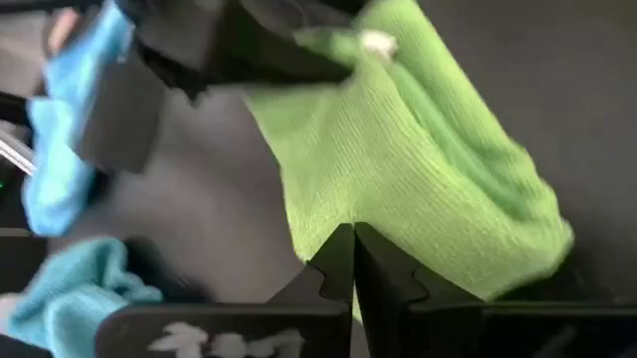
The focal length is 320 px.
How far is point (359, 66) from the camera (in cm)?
14.9
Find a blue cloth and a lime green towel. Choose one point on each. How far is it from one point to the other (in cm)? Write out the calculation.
Blue cloth: pixel (58, 185), depth ≈ 33.8 cm
Lime green towel: pixel (434, 180), depth ≈ 11.0 cm
Offset across the image ≈ 31.9 cm
Depth offset = 33.8 - 11.0 = 22.8 cm
Straight-line distance = √(offset across the image² + depth offset²) = √(31.9² + 22.8²) = 39.2 cm
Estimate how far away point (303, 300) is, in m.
0.056
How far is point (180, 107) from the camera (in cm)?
27.4
